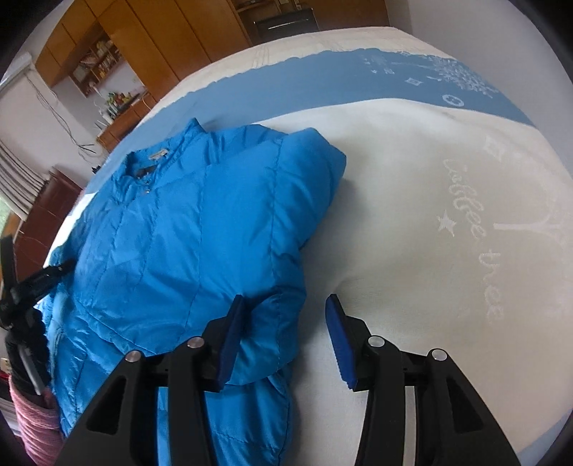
Q: camera to the jacket at <186, 233> distance pls
A: 141 mm
Q: Am I right that the blanket at <429, 179> is closer to the camera than the spot at pixel <362, 96>, or not?
A: yes
Q: Less than 60 mm between the lens and the spot at pixel <135, 293>?
A: no
Q: Please determine how far apart the blanket at <429, 179> and the jacket at <186, 233> are.
A: 180 mm
Q: Please compare the spot at pixel <160, 148> and the spot at pixel <283, 303> and say which is nearer to the camera.
A: the spot at pixel <283, 303>
Q: I need to know which of the spot at pixel <335, 272> and the spot at pixel <410, 139> is farther from the camera.
A: the spot at pixel <410, 139>
Q: Depth to the spot at pixel <410, 305>, please.
A: 103 mm
